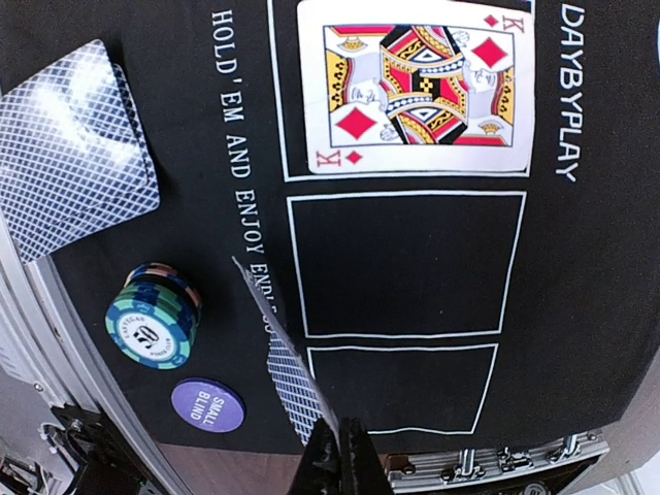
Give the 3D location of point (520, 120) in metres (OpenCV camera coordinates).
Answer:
(0.070, -0.047, 0.113)

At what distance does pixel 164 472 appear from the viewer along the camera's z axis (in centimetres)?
27.6

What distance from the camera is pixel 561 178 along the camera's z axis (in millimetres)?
124

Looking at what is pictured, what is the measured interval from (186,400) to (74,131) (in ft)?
0.53

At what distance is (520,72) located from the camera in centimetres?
10.5

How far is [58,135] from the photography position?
0.354 ft

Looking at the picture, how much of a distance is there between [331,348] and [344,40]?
0.442 feet

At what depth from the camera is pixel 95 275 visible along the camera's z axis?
14.9 cm

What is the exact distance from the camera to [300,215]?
134 mm

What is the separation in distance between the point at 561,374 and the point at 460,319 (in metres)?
0.10

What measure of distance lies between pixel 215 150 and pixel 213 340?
0.10m

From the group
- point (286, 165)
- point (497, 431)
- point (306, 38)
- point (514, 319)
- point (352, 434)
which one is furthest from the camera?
point (497, 431)

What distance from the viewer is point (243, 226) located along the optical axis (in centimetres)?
13.7

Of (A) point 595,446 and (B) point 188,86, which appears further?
(A) point 595,446

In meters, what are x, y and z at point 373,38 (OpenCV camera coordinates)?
(0.013, -0.068, 0.102)

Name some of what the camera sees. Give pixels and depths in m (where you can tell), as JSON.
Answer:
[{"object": "purple small blind", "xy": [207, 404], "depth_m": 0.189}, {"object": "single card", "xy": [281, 345]}]

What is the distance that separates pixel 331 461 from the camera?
70 mm

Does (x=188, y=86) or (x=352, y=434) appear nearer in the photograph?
(x=352, y=434)
